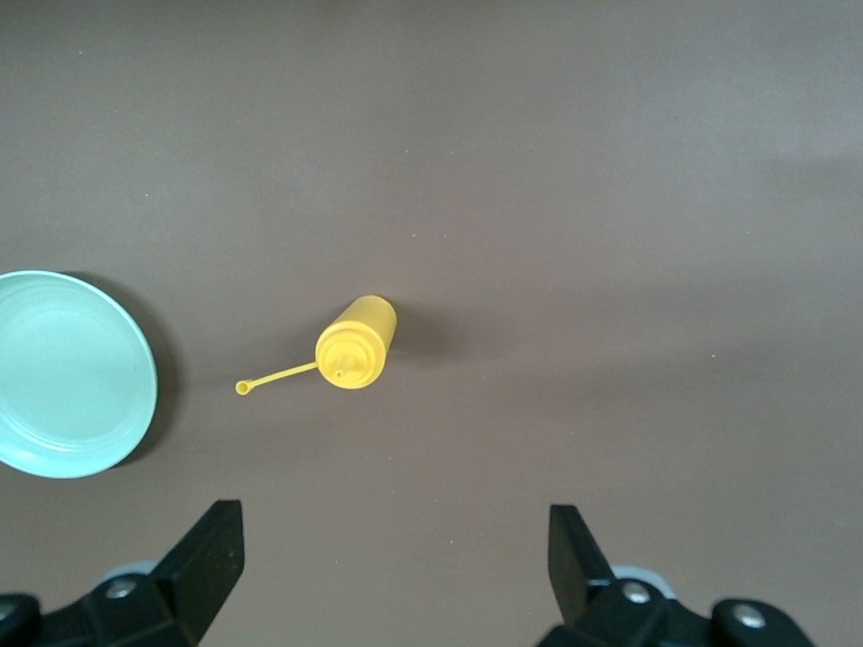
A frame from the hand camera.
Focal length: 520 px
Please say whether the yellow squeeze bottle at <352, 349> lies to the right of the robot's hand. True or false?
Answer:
false
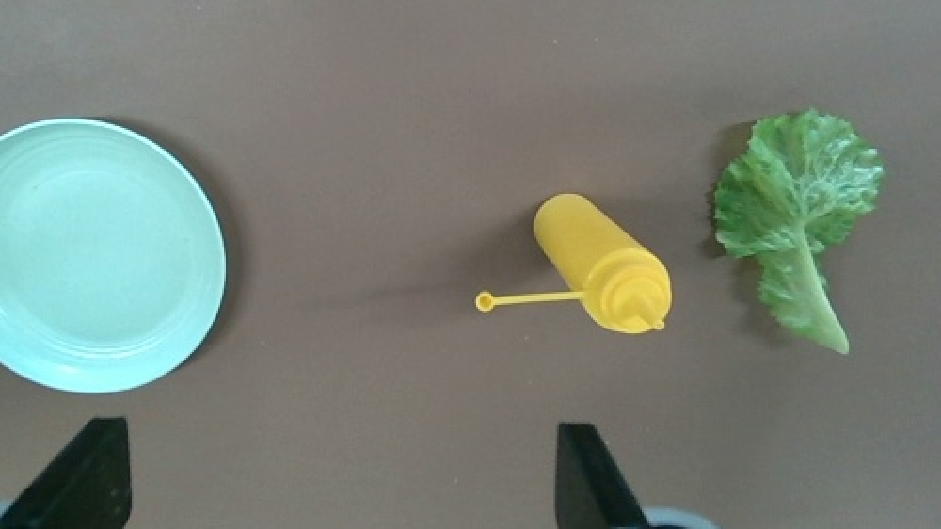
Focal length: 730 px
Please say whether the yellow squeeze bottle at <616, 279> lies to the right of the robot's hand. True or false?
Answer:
true
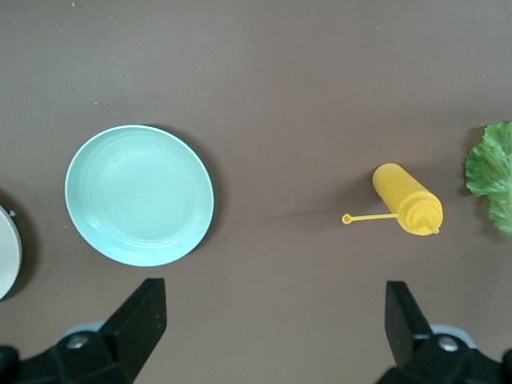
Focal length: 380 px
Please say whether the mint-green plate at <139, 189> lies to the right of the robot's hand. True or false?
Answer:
false
